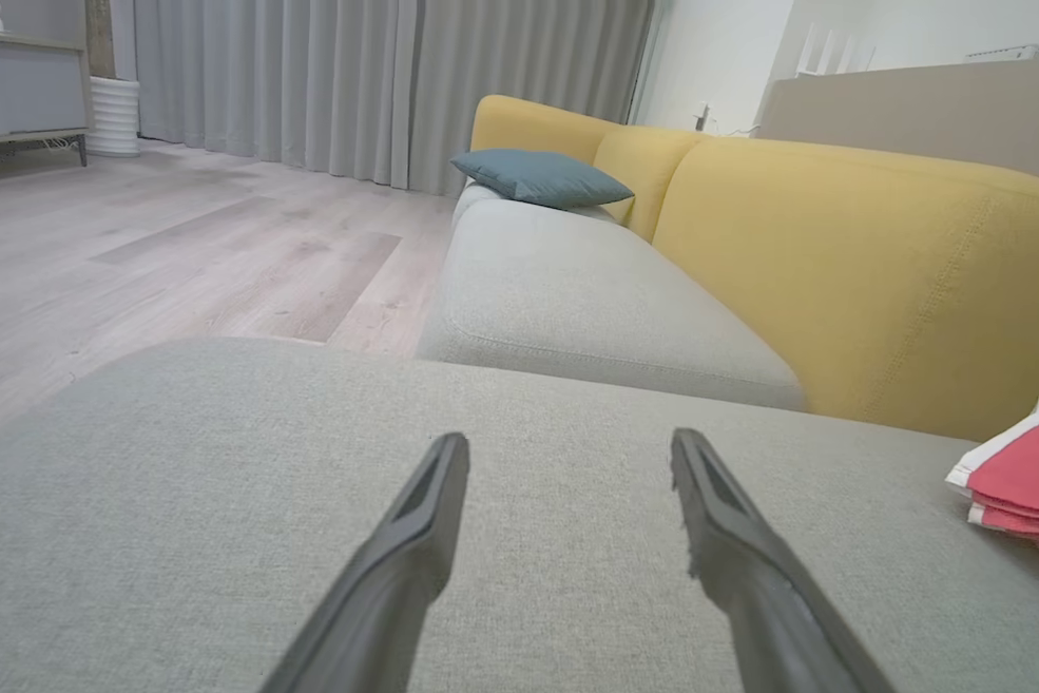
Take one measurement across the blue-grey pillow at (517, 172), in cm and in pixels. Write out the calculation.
True size ≈ 64.6 cm
Edges: (451, 159), (631, 195)
Size in pixels = sqrt((631 - 451)^2 + (195 - 159)^2) = 184 px
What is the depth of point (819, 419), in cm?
54.1
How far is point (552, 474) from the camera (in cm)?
33.7
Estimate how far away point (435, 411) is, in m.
0.38
